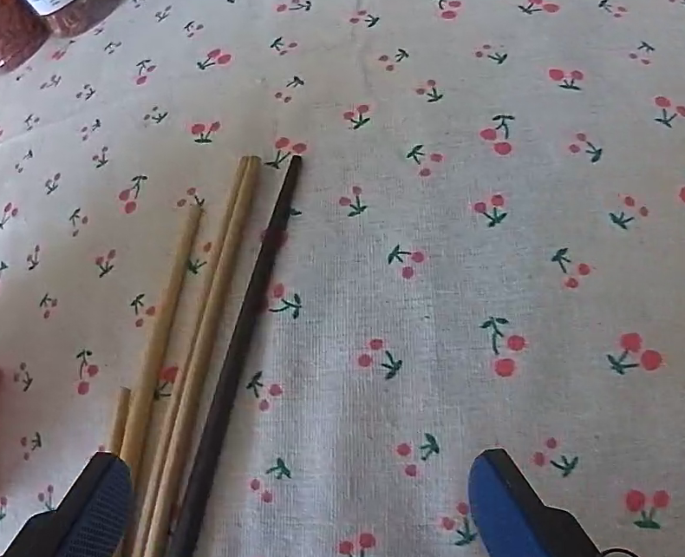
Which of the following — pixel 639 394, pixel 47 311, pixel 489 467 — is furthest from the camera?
pixel 47 311

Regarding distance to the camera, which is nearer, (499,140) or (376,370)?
(376,370)

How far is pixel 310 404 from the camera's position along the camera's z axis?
160 mm

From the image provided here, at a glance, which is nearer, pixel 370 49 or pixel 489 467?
pixel 489 467

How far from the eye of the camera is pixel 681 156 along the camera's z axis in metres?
0.16

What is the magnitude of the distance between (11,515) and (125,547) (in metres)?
0.06

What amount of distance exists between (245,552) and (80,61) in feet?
0.89

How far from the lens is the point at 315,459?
153mm

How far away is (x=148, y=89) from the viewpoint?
0.24 m

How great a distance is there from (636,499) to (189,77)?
0.24 m

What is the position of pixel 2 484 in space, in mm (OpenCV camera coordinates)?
(-139, 83, 175)

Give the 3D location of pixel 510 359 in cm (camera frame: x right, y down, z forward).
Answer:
(4.9, 2.3, 15.1)

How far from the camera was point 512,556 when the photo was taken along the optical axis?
3.57 inches

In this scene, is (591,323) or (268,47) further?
(268,47)

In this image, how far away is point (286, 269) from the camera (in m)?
0.18

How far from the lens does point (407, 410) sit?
6.00 inches

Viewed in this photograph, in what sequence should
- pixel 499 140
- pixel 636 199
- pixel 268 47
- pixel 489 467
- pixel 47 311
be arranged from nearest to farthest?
pixel 489 467
pixel 636 199
pixel 499 140
pixel 47 311
pixel 268 47

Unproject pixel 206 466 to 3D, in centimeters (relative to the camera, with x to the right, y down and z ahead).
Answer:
(-4.2, 5.9, 15.7)

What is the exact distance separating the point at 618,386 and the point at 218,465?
125mm

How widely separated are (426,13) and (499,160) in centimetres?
8.5

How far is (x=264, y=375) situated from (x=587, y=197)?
0.12 meters

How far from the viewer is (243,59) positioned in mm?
229

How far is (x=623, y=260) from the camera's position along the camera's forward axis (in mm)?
153
